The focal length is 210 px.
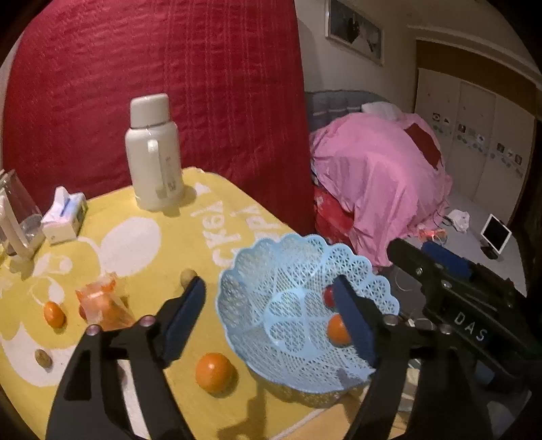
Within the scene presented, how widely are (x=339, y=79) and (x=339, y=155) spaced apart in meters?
1.09

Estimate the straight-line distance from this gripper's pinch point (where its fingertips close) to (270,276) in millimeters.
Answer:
153

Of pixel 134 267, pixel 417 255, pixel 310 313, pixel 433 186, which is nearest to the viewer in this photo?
pixel 417 255

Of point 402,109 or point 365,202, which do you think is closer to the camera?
point 365,202

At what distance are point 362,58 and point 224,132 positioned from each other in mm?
1988

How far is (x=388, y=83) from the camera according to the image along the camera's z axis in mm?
1968

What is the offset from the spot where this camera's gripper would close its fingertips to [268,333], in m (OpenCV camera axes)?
(0.000, 0.095, 0.092)

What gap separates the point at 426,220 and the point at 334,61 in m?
1.61

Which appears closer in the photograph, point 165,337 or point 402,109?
point 165,337

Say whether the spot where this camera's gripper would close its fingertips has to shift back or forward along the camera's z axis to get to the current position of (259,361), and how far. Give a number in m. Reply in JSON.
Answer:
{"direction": "forward", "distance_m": 0.039}

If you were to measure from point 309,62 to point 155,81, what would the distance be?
1.31 metres

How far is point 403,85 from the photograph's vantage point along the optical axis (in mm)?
2161

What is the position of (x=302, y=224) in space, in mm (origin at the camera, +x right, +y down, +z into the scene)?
(214, 4, 1337)

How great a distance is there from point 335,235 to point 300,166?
471 millimetres

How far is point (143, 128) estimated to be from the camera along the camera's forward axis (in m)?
0.32

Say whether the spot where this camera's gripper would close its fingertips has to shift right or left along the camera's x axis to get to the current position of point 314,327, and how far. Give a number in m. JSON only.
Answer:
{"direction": "right", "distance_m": 0.056}

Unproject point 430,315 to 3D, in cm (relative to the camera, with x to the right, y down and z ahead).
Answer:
(8.1, 4.6, 7.3)

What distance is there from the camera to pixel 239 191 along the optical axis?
527mm

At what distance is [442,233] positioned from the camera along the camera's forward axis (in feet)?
2.94

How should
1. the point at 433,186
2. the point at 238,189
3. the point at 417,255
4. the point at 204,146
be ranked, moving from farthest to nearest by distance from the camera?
the point at 433,186
the point at 204,146
the point at 238,189
the point at 417,255

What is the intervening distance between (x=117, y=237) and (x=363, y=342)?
1.371ft

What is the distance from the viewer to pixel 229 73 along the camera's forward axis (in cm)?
82.5

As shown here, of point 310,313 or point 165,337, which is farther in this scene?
point 310,313

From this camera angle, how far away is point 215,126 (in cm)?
88.9

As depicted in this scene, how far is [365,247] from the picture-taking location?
1.03 m

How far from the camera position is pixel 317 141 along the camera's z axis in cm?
136.0

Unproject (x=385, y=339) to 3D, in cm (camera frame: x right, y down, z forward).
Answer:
(4.5, 4.5, 6.2)
